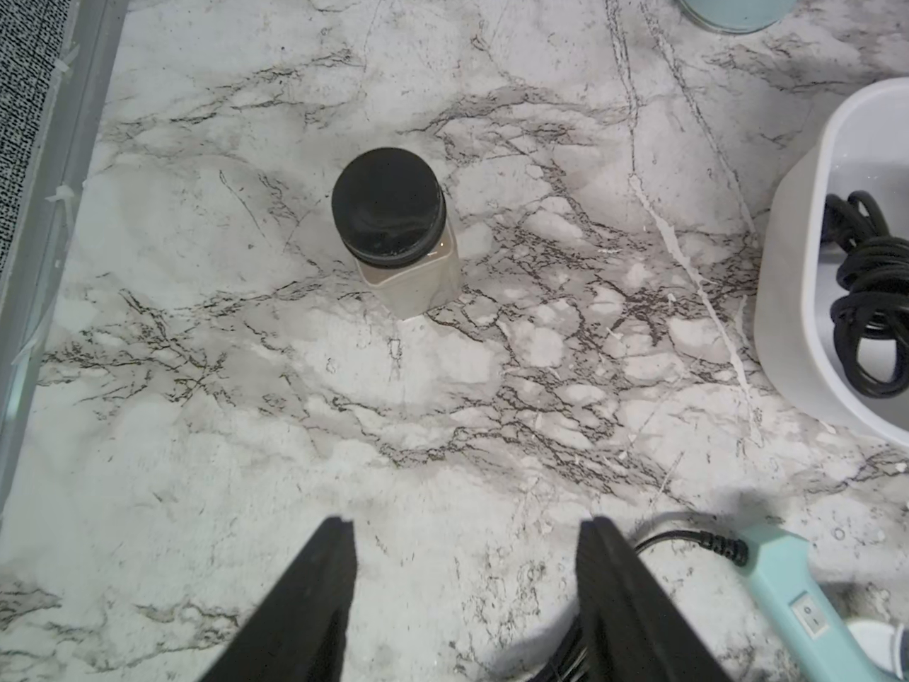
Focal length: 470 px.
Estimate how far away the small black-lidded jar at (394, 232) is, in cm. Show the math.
Physical span: about 3.9 cm
Endpoints: (349, 252), (447, 209)
Span in pixels = sqrt((447 - 349)^2 + (252 - 209)^2) = 107 px
Depth = focal length * physical span / span in pixels = 470 * 3.9 / 107 = 17.1 cm
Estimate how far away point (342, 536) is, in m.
0.090
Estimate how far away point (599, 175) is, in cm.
28.8
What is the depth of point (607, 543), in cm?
7.9
